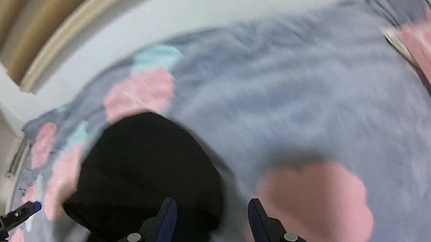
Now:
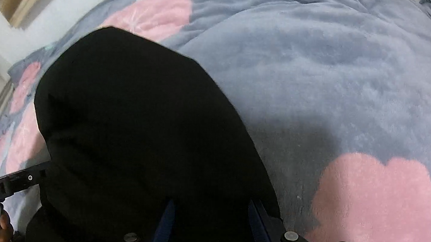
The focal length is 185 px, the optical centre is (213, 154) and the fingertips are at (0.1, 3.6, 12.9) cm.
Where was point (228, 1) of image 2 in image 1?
[197, 72]
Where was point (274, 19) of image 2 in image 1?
[227, 87]
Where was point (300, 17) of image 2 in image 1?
[245, 77]
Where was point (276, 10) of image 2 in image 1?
[228, 77]
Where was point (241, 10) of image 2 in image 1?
[207, 80]
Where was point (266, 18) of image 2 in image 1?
[221, 87]
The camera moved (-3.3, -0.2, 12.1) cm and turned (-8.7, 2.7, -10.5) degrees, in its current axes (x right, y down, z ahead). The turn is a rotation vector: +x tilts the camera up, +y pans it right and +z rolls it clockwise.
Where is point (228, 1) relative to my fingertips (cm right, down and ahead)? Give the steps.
In image 1: (197, 72)
Lens distortion: too large to triangulate
Estimated depth ≈ 18.9 cm
Right of the camera ≈ 2.2 cm
Down from the camera ≈ -21.2 cm
Offset = (right, down, depth) - fingertips = (2.2, -21.2, 18.9) - (0.1, 3.6, 12.9) = (2.1, -24.8, 6.0) cm
Between the fingers? no
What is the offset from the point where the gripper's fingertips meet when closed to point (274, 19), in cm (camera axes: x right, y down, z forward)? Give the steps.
In image 1: (227, 87)
Lens distortion: too large to triangulate
Estimated depth ≈ 15.4 cm
Right of the camera ≈ 6.7 cm
Down from the camera ≈ -14.8 cm
Offset = (right, down, depth) - fingertips = (6.7, -14.8, 15.4) - (0.1, 3.6, 12.9) = (6.6, -18.4, 2.5) cm
Between the fingers? no
